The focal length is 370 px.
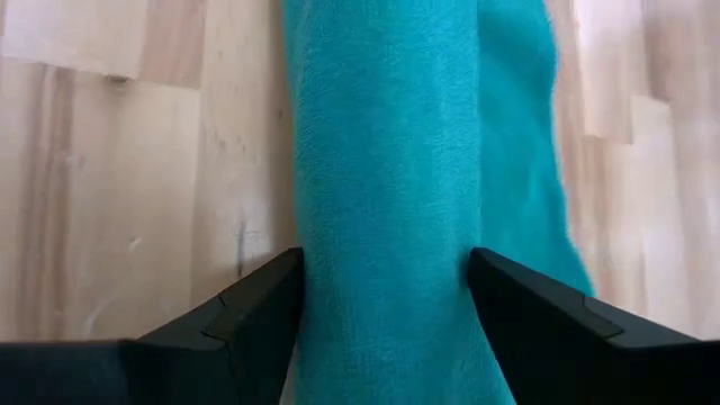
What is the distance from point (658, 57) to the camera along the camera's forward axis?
0.729ft

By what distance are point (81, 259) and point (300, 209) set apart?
54 millimetres

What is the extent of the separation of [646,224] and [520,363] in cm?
16.6

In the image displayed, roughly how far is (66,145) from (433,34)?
3.95 inches

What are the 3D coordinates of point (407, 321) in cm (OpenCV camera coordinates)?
(1.3, 3.1, 9.6)

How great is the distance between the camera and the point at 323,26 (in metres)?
0.10

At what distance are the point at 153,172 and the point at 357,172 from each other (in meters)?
0.05

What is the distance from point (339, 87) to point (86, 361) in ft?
0.26

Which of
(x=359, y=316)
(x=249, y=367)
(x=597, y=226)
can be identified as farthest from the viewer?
(x=597, y=226)

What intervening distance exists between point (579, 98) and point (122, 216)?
0.20 metres

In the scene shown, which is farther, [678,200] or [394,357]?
[678,200]

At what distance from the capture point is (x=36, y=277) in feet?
0.27

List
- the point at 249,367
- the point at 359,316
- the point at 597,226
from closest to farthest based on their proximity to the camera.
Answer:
the point at 249,367, the point at 359,316, the point at 597,226

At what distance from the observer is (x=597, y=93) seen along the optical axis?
189mm

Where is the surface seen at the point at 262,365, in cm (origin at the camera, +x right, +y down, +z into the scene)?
(-1.9, 3.1, 7.1)

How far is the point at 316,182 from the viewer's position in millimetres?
98

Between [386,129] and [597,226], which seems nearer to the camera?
[386,129]

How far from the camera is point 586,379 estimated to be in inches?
2.40

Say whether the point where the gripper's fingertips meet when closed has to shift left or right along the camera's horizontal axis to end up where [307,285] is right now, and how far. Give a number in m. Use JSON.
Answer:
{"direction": "left", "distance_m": 0.024}

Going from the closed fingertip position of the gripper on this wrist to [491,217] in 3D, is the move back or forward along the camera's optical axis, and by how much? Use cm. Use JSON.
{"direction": "forward", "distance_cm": 2.6}

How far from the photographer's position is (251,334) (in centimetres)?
6.5

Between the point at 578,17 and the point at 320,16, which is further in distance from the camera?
the point at 578,17

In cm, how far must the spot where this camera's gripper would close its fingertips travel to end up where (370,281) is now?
1.6

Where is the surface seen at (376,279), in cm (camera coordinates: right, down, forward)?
(0.4, 1.9, 9.5)

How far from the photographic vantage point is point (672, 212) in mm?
208

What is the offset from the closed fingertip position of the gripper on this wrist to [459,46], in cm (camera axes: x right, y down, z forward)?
(2.1, -6.8, 0.5)

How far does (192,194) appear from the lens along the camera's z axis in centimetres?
10.0
